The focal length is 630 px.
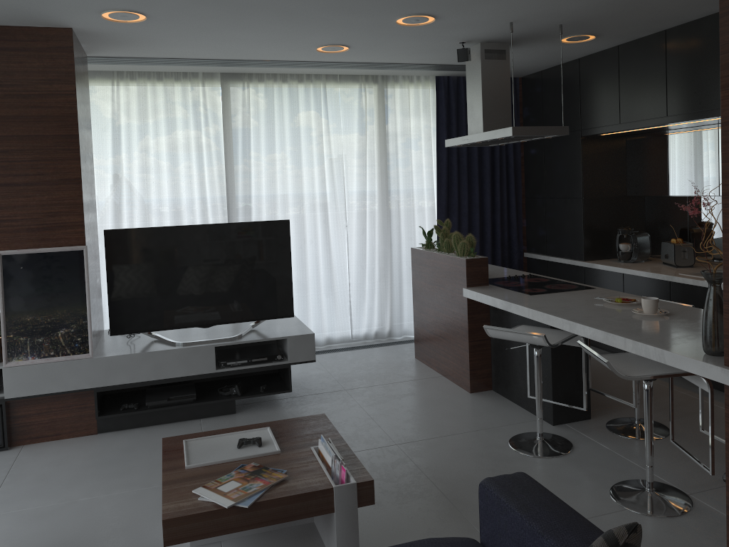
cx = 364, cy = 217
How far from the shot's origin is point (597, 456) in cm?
339

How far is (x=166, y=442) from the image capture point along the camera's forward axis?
2.95 m

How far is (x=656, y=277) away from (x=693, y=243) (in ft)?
1.66

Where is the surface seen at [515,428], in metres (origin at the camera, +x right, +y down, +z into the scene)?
(0.91, 1.28, 3.82)

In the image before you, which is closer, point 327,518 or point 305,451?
point 327,518

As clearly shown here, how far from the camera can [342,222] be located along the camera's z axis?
598cm

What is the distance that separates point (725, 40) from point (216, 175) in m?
4.28

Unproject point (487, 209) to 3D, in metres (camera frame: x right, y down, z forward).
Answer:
(1.24, -0.08, 6.36)

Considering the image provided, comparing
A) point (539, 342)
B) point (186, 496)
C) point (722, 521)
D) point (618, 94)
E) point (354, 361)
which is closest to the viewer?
point (186, 496)

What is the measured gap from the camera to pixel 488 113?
4.77 m

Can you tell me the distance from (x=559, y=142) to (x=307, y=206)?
7.95 ft

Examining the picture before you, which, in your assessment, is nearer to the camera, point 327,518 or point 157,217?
point 327,518

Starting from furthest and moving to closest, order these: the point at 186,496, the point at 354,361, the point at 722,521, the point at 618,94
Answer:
the point at 354,361, the point at 618,94, the point at 722,521, the point at 186,496

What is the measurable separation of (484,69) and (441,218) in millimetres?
1861

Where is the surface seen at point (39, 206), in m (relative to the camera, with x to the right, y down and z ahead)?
(-1.99, -0.07, 3.85)

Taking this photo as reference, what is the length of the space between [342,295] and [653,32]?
135 inches

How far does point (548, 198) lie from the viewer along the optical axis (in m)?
6.07

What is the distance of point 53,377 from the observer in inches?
152

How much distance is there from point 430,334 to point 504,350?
2.91ft

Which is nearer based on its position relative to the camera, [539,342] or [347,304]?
[539,342]

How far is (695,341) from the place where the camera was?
2771 mm

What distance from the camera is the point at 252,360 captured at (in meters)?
4.23

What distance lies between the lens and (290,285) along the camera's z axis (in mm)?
4498
